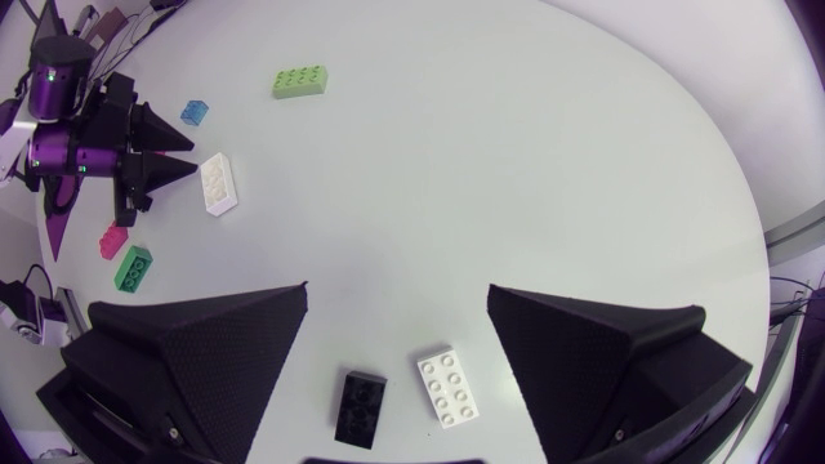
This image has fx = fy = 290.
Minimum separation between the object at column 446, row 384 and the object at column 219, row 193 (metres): 0.231 metres
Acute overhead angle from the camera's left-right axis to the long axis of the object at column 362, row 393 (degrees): 80 degrees
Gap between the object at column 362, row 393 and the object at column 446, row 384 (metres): 0.026 metres
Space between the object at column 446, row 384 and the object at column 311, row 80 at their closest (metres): 0.292 metres
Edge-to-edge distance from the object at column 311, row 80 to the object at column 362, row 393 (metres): 0.289 metres
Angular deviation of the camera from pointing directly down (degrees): 15 degrees
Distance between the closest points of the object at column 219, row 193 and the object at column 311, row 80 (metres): 0.095 metres
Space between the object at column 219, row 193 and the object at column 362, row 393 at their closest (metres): 0.200 metres
